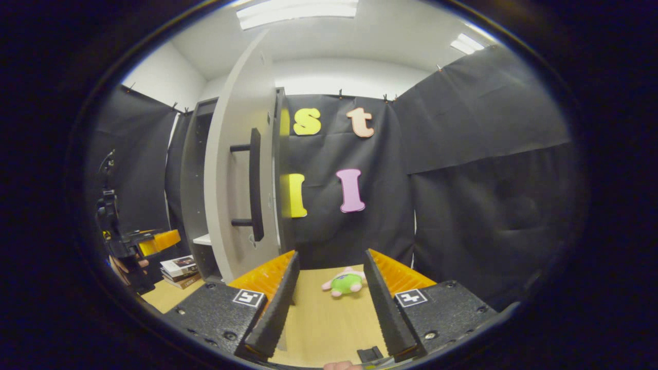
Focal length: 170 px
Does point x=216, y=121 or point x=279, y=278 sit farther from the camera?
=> Point x=216, y=121.
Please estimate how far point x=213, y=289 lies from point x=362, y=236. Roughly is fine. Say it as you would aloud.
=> Ninety-two centimetres.
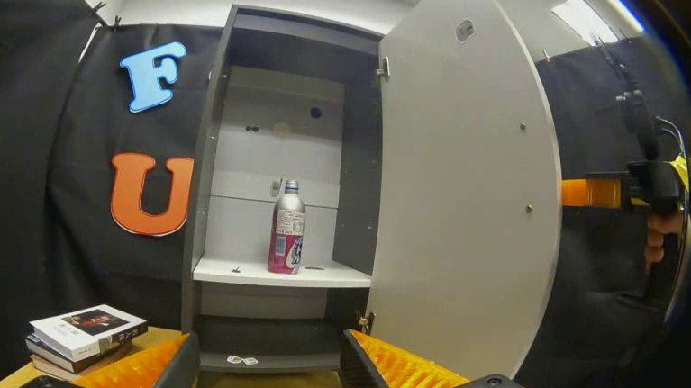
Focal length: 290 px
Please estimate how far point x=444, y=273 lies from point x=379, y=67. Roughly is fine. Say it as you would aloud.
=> Fifty centimetres.
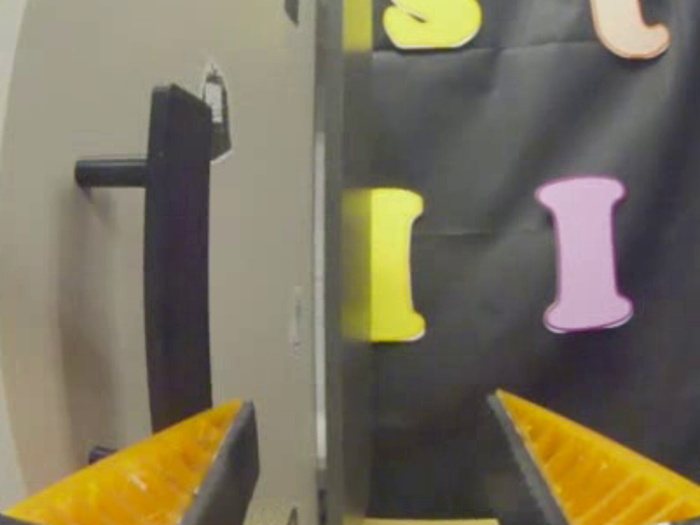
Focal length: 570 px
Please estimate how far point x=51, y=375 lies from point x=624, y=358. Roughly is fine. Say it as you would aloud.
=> Eighty-five centimetres.
